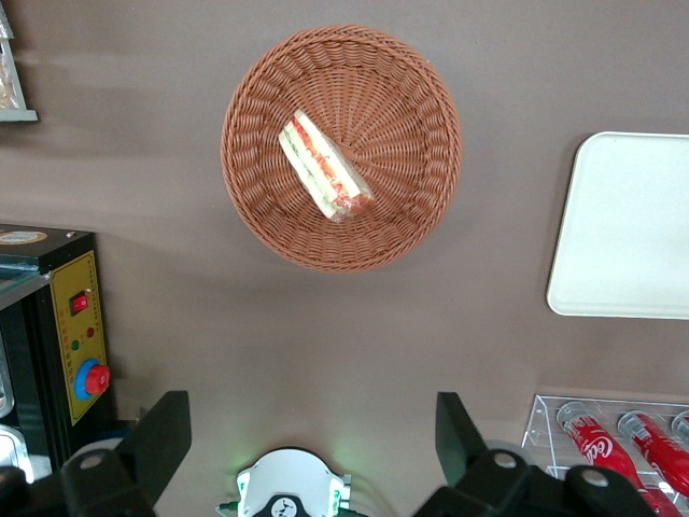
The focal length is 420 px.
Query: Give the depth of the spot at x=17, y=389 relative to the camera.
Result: 20.7 in.
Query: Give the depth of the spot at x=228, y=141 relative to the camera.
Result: 19.7 in.
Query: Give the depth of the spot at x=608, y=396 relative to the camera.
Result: 27.1 in.
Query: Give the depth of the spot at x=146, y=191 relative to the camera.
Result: 22.8 in.
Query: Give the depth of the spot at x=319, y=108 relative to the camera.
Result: 20.7 in.
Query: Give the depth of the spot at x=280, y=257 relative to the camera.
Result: 24.0 in.
